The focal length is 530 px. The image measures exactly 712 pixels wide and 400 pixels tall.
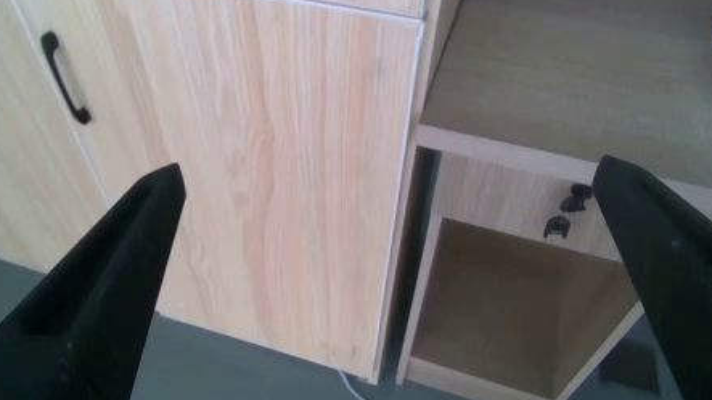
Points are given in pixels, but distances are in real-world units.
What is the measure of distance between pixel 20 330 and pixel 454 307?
1.025m

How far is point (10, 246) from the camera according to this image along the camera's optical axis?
3.857 feet

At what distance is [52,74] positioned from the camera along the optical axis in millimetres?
656

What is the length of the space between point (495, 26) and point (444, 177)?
0.210m

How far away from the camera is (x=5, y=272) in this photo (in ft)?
4.326

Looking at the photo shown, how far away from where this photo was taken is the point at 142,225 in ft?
0.344

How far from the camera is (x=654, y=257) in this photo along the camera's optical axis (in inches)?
4.25

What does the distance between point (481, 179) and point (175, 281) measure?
645 millimetres

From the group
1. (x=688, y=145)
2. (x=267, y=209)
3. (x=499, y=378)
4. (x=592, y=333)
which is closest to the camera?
(x=688, y=145)

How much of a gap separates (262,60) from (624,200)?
0.465m

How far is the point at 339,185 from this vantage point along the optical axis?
0.640 meters

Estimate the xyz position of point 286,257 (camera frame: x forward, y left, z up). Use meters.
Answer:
(0.798, 0.106, -0.090)

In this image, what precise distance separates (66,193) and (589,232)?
0.806 meters

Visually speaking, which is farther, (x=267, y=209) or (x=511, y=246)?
(x=511, y=246)

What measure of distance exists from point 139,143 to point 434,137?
16.00 inches

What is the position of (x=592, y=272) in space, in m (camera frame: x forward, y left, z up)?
(0.903, -0.397, -0.124)

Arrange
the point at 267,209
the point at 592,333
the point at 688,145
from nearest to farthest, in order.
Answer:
the point at 688,145 < the point at 267,209 < the point at 592,333

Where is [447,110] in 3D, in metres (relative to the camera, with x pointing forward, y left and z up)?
(0.552, -0.094, 0.092)

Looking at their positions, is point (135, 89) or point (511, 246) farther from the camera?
point (511, 246)

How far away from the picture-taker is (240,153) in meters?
0.654

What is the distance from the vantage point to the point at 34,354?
0.075m

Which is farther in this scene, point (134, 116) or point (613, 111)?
point (134, 116)

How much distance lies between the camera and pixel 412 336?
91.5 centimetres
